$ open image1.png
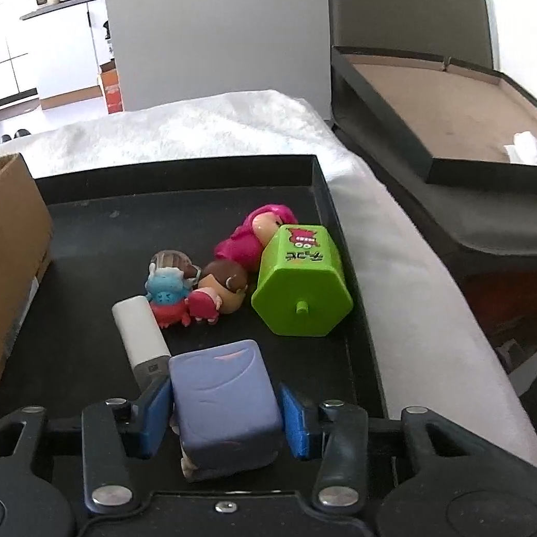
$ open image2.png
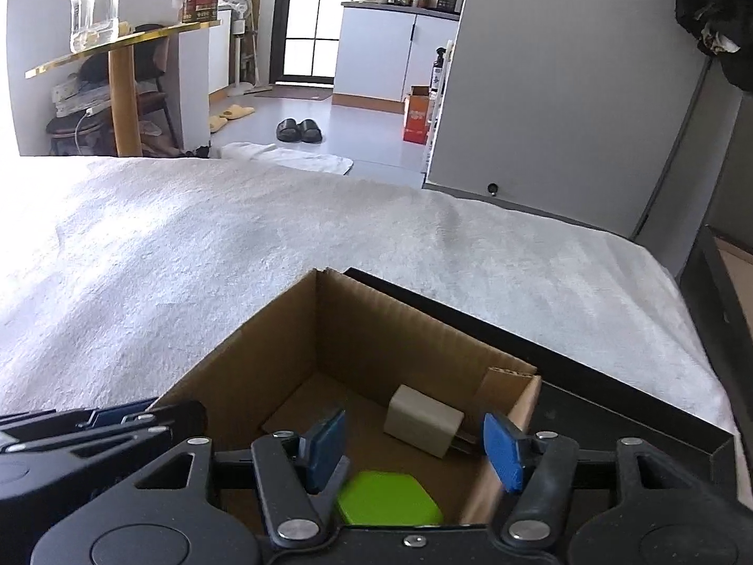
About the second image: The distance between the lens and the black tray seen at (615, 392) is 29.7 centimeters.
